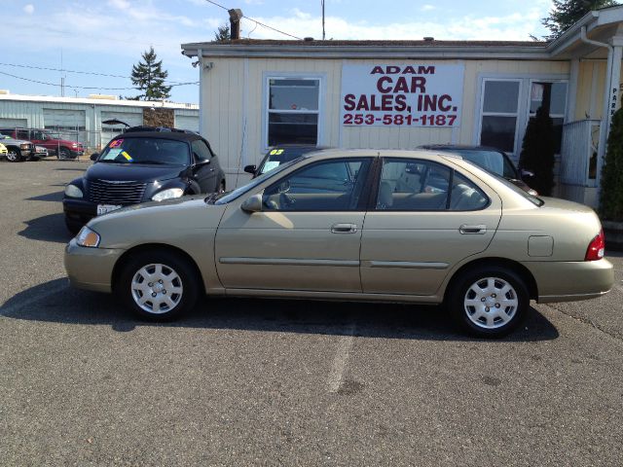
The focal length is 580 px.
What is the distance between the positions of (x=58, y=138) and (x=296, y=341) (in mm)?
32170

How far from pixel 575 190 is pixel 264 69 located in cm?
685

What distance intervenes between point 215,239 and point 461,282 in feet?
6.82

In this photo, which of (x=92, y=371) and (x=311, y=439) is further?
(x=92, y=371)

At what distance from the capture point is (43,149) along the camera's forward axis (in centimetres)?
3048

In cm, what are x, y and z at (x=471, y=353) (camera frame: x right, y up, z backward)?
(124, -93, -450)

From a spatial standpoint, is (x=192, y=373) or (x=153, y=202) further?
(x=153, y=202)

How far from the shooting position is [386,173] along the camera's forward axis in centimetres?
493

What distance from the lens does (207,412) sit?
348cm

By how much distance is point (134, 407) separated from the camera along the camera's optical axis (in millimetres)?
3510

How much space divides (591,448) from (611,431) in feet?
0.91

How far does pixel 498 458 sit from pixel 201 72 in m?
11.4

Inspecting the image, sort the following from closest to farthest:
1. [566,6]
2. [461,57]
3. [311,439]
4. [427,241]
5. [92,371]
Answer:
[311,439] → [92,371] → [427,241] → [461,57] → [566,6]

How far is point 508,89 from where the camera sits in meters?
12.2

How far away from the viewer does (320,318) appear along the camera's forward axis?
5.29 metres

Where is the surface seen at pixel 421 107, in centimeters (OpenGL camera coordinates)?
(236, 269, -1237)

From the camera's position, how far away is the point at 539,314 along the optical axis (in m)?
5.55

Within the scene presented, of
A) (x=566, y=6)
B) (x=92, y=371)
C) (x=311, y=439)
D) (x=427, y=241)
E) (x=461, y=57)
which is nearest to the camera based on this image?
(x=311, y=439)

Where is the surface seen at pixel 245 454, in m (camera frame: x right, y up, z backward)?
(-0.34, -1.16, -3.04)

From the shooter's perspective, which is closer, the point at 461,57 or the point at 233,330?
the point at 233,330

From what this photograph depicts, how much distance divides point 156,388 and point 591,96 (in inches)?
445

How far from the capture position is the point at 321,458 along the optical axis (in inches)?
119

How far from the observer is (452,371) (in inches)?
163
